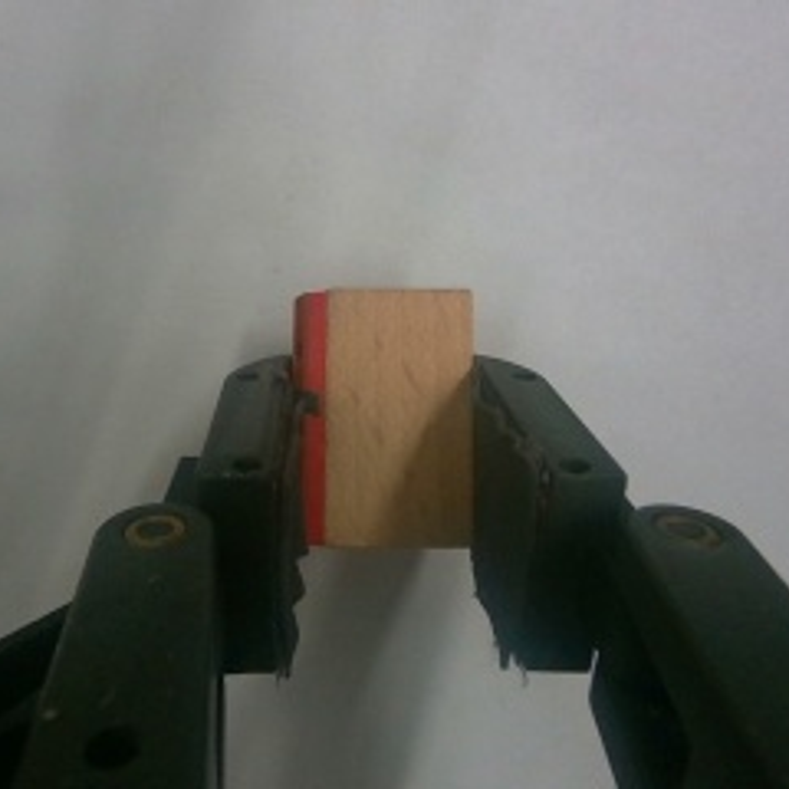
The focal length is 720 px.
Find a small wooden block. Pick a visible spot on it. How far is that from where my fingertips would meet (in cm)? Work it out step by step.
Where the fingertips would meet: at (373, 442), depth ≈ 11.4 cm
Small wooden block: at (389, 415), depth ≈ 8.6 cm
Forward = object depth − fingertip depth = 8.6 − 11.4 = -2.8 cm
Right of the fingertips ≈ 0.0 cm
Down from the fingertips ≈ -0.5 cm
Straight-line distance = √(forward² + right² + down²) = √((-2.8)² + 0.0² + (-0.5)²) = 2.8 cm
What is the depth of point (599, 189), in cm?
13.0
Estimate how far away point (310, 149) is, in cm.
13.1
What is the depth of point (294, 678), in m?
0.121
